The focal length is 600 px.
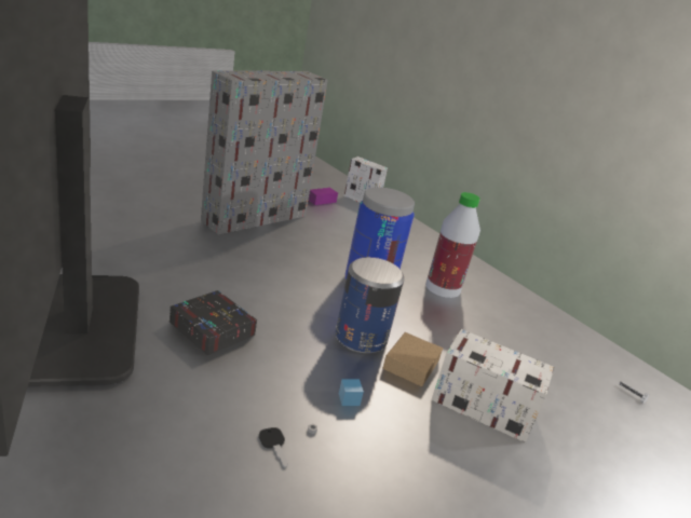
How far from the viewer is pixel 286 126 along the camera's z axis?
3.325 feet

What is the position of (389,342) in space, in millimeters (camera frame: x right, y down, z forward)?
(61, 116, 831)

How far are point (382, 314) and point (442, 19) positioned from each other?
0.948 m

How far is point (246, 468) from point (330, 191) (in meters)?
0.724

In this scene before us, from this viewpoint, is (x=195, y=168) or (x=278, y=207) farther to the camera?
(x=195, y=168)

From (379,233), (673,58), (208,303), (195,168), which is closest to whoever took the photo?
(208,303)

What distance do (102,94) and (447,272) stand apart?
108.7 centimetres

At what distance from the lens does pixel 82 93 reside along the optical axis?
31.70 inches

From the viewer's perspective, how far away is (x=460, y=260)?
941 mm

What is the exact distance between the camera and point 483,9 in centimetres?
134.2

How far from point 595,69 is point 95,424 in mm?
1071

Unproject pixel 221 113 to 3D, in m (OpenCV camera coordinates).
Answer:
(-0.193, -0.227, 0.935)

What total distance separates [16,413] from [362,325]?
0.414 metres

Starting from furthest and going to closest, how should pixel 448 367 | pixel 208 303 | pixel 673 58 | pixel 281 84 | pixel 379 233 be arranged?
pixel 673 58, pixel 281 84, pixel 379 233, pixel 208 303, pixel 448 367

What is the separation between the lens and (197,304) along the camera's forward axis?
0.781 m

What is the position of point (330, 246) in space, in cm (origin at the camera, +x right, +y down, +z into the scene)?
(-2.6, -2.2, 105.7)

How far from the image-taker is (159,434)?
2.014ft

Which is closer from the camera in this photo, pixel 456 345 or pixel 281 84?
pixel 456 345

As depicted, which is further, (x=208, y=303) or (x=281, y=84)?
(x=281, y=84)

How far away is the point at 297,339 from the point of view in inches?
31.47

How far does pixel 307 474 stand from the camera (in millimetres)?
603

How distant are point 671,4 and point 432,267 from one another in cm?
62.8

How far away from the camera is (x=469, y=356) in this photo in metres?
0.705
